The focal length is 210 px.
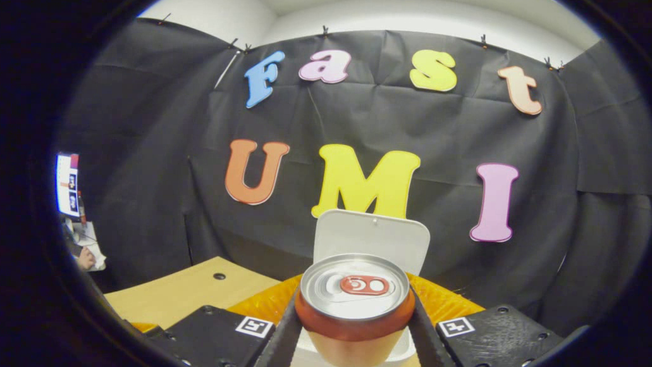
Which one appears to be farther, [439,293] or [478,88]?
[478,88]

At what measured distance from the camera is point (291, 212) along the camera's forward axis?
0.754m

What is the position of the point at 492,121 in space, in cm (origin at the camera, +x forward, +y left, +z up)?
(49.3, -56.8, 25.8)

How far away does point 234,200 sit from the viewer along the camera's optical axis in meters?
0.824

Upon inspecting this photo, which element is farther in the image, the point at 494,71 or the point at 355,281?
the point at 494,71

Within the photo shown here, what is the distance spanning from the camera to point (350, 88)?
716 millimetres

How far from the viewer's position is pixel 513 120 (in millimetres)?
447

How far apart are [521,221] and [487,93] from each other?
55.1 cm

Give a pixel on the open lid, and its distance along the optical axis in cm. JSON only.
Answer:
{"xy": [372, 240], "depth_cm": 30.7}

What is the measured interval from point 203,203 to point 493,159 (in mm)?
1246

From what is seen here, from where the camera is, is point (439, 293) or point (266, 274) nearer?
point (439, 293)

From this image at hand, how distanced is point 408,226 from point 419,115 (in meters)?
0.515

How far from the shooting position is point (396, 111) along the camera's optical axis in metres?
0.645

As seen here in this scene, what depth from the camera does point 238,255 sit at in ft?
2.743

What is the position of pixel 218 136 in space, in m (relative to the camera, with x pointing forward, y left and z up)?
(0.885, 0.546, 0.260)

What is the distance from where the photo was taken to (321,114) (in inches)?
29.07

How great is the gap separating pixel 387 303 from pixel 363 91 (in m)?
0.785

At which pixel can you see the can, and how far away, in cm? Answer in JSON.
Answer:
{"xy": [355, 316], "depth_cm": 7.0}

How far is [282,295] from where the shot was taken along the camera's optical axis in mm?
102
